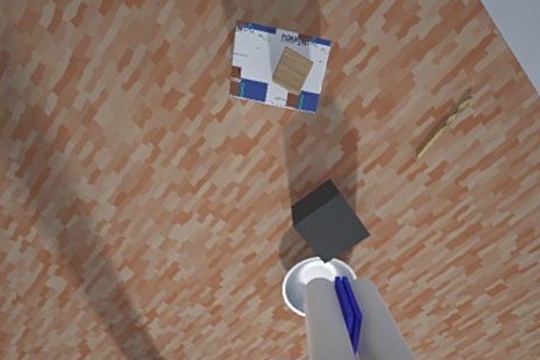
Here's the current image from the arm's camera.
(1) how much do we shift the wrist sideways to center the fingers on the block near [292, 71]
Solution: 0.6 inches left.
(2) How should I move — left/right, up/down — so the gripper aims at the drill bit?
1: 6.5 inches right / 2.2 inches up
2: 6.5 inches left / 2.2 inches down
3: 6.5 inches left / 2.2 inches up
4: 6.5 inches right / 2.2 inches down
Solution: 1
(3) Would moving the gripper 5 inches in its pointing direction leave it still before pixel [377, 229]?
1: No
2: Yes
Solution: 2
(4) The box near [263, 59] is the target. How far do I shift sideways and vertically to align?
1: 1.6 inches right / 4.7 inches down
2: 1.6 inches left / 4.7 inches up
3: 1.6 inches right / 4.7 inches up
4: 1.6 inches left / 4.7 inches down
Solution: 2
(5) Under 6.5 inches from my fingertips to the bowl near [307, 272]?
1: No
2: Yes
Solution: 1
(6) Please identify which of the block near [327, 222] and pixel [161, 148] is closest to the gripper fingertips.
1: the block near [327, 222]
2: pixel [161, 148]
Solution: 1
